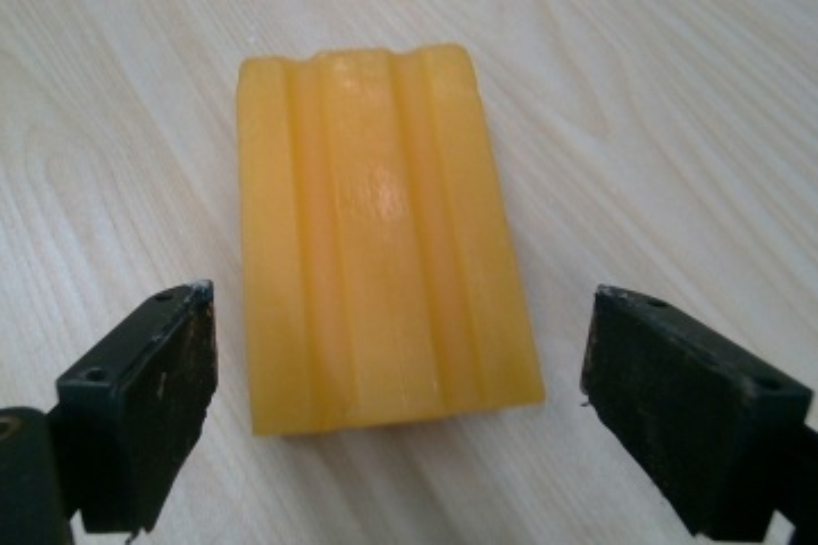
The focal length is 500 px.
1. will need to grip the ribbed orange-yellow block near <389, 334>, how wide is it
2.7 inches
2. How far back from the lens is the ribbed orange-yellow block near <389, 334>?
4.8 inches
